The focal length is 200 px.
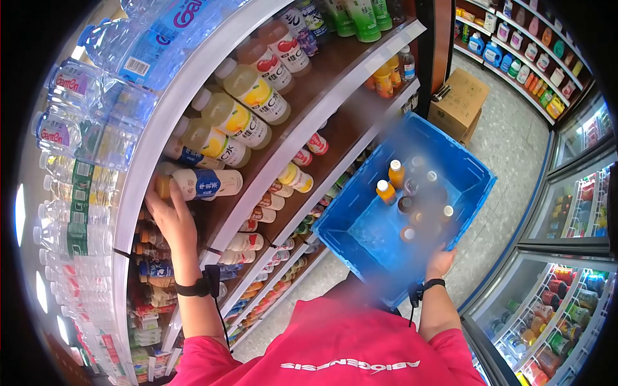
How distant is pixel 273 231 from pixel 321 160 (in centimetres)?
34.3

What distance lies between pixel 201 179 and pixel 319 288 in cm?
141.7

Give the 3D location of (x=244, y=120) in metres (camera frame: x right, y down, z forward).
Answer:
(-0.144, -0.171, 0.326)

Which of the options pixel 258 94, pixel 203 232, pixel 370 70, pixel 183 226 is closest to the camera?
pixel 183 226

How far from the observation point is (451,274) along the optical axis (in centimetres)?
110.1

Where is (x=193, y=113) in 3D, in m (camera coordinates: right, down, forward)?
(-0.238, -0.184, 0.280)

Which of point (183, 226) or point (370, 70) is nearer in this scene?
point (183, 226)

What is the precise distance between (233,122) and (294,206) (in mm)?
450

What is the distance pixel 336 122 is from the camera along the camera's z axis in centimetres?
71.1

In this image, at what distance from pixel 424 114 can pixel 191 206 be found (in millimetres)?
1115

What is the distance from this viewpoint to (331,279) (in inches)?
57.19

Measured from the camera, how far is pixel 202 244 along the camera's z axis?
46.9 centimetres

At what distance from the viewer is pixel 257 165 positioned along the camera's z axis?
0.422 metres

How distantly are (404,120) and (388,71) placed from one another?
8.11 inches

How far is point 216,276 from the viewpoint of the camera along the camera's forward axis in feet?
1.205

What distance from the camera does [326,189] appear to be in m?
0.725

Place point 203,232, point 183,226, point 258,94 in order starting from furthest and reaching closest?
point 203,232 → point 258,94 → point 183,226

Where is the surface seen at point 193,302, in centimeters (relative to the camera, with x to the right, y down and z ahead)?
(-23.6, 16.7, 28.1)

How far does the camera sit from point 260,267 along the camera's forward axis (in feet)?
2.538

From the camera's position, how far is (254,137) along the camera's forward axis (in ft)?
1.226

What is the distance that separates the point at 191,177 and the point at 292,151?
221 mm

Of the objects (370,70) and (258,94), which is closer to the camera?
(258,94)
